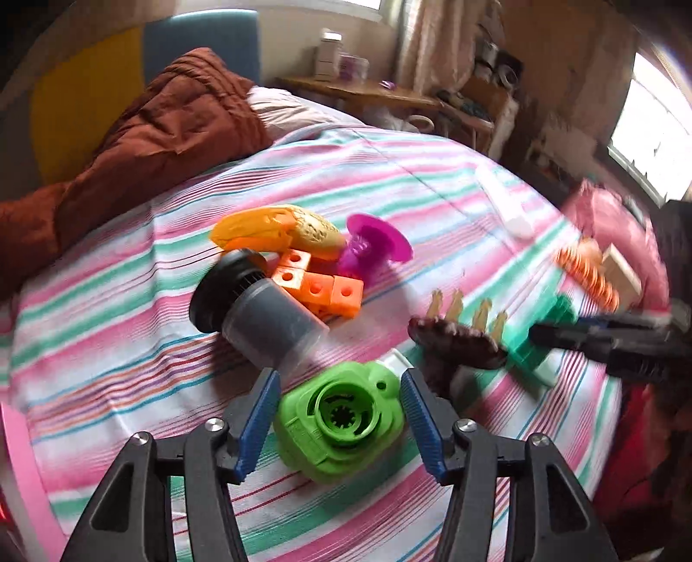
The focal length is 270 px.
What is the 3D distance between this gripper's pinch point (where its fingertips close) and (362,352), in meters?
0.040

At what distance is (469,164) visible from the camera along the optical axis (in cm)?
41.0

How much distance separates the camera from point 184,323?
0.516 ft

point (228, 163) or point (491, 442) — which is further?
point (228, 163)

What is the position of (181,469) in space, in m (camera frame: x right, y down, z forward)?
(-0.050, 0.053, 0.060)

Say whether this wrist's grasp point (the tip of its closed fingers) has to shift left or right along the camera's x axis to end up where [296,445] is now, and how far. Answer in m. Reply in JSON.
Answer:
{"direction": "left", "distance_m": 0.018}

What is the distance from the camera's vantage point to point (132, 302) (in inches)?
6.23

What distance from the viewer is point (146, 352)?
140 millimetres

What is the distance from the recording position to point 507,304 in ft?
0.688

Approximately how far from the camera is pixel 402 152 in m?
0.381

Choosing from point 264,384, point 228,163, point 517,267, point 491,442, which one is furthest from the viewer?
point 228,163

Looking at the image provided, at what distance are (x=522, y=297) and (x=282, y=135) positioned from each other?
1.370 feet

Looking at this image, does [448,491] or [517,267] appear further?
[517,267]

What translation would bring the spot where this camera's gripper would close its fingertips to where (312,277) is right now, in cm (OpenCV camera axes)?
(-1.8, -5.1, 4.1)

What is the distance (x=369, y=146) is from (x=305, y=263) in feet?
0.967

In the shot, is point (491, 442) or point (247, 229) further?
point (247, 229)

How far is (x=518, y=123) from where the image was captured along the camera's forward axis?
1.495 metres

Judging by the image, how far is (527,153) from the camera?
1.637 meters

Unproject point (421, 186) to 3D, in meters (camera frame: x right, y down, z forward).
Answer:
(0.108, -0.154, 0.318)

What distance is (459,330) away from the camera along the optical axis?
0.404ft

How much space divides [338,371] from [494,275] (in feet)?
0.649

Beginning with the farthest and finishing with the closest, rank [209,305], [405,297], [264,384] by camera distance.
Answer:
[405,297]
[209,305]
[264,384]

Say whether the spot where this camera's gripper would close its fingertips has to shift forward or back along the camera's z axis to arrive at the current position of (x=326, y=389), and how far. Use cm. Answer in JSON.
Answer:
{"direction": "back", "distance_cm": 2.2}

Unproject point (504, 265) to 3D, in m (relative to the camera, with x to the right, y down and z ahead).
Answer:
(0.175, -0.039, 0.243)

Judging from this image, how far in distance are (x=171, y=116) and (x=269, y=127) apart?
0.175 metres

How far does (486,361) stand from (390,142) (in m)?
0.413

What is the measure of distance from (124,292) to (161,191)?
0.478 ft
